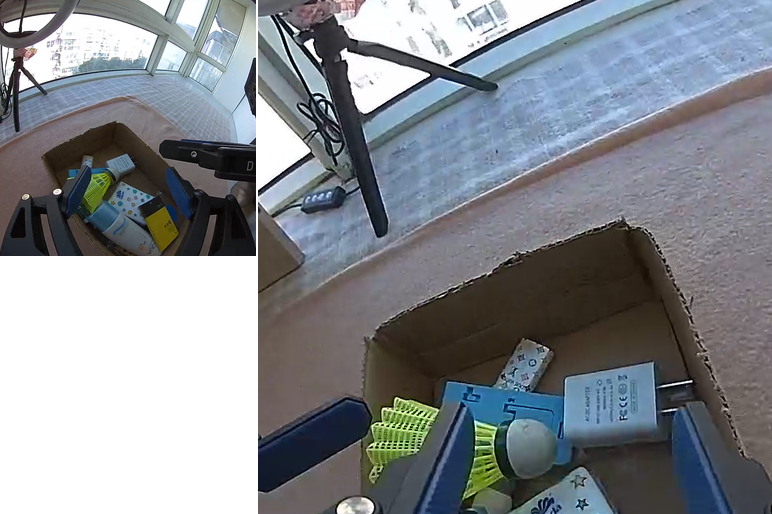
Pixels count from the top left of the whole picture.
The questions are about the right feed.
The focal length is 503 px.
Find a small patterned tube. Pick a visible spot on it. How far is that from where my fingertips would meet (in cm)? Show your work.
Where the fingertips would meet: pixel (575, 423), depth ~ 12.9 cm
Small patterned tube: pixel (523, 364), depth ~ 27.6 cm
Forward = object depth - fingertip depth = 27.6 - 12.9 = 14.7 cm
Right of the fingertips ~ -2.8 cm
Down from the fingertips ~ 0.7 cm
Total distance = sqrt(forward**2 + right**2 + down**2) = sqrt(14.7**2 + (-2.8)**2 + 0.7**2) = 15.0 cm
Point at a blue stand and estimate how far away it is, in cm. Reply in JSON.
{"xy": [487, 403], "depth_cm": 26.3}
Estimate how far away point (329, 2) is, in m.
0.323
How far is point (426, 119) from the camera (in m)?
0.516
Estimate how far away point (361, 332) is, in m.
0.371
